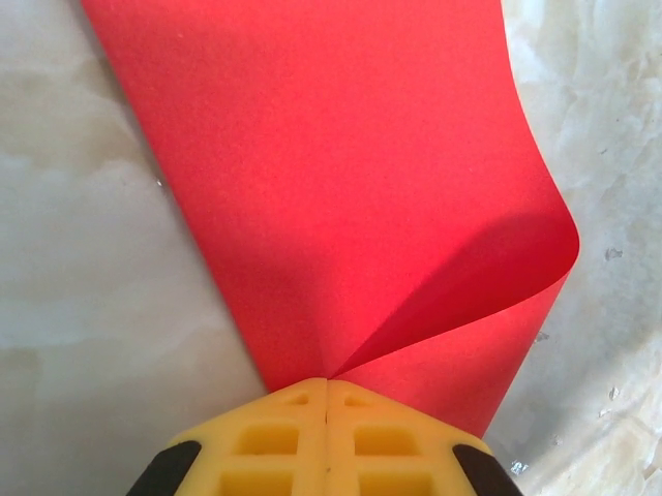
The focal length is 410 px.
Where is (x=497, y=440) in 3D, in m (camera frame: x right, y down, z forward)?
(0.060, 0.066, 0.140)

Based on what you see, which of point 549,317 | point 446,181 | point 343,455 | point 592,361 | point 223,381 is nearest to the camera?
point 343,455

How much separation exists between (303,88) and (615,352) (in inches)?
7.26

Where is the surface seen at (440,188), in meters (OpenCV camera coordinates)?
(0.029, -0.016, 0.102)

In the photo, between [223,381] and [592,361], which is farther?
[592,361]

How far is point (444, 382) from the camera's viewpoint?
0.114 meters

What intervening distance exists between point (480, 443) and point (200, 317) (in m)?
0.054

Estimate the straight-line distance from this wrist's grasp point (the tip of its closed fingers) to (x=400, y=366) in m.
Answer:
0.022

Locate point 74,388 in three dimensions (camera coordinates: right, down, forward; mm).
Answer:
(-42, 23, 68)

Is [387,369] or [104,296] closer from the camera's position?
[104,296]

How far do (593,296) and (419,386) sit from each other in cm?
9.7

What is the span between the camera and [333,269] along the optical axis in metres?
0.090

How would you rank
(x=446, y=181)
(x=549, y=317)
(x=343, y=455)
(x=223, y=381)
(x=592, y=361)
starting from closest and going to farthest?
(x=343, y=455)
(x=223, y=381)
(x=446, y=181)
(x=549, y=317)
(x=592, y=361)

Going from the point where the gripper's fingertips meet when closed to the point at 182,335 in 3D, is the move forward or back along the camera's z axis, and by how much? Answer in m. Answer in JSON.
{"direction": "back", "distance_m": 0.018}

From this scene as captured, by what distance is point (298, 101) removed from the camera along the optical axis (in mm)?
80

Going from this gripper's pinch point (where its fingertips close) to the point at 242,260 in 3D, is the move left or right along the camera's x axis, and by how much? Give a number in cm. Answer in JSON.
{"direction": "left", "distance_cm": 1.7}

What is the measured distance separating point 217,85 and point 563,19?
109 mm

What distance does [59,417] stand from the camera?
0.068 metres

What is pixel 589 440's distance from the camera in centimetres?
18.1

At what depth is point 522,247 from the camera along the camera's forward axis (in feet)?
0.407

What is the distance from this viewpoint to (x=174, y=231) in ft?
0.237

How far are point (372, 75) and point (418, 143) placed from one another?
0.064 ft

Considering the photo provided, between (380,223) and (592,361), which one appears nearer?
(380,223)

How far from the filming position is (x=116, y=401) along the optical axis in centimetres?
7.2

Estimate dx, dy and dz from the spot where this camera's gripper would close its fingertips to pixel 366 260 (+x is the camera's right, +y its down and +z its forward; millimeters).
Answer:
(9, -32, 1)

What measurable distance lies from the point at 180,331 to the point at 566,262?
0.127m

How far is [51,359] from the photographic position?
6.6 cm
